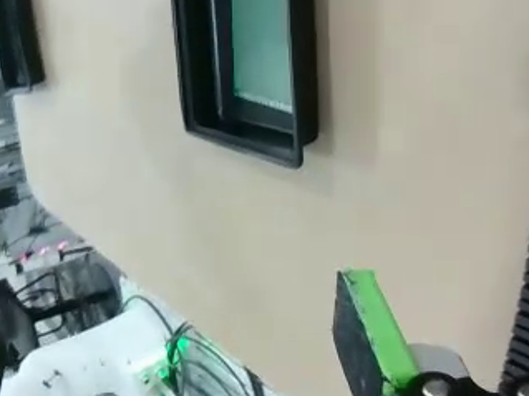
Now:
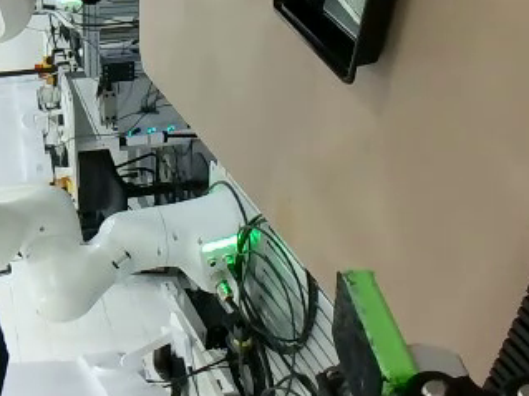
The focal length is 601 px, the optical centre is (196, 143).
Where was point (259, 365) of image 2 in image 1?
out of view
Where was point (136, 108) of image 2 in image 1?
[25, 230]
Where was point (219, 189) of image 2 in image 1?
[136, 305]
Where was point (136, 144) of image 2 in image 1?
[33, 268]
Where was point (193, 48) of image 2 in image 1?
[85, 171]
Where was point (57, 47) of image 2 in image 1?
out of view
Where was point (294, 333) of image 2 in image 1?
out of view
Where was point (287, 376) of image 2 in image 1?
out of view
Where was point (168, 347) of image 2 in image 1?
out of view
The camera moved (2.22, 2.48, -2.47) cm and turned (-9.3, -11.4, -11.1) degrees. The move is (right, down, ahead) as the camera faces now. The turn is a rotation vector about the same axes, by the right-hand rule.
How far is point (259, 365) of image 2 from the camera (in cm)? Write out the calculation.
Match in image 1: out of view, so can't triangulate
Depth ≈ 105.4 cm
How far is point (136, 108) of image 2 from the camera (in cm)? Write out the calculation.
Match in image 1: (25, 230)
Lens distortion: too large to triangulate
Depth ≈ 338.4 cm
